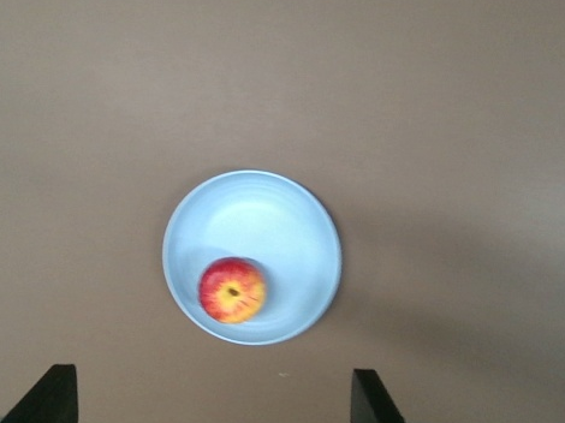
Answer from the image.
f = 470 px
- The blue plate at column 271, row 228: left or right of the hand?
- That's right.
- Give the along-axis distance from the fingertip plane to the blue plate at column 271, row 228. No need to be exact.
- Close to 15 inches.
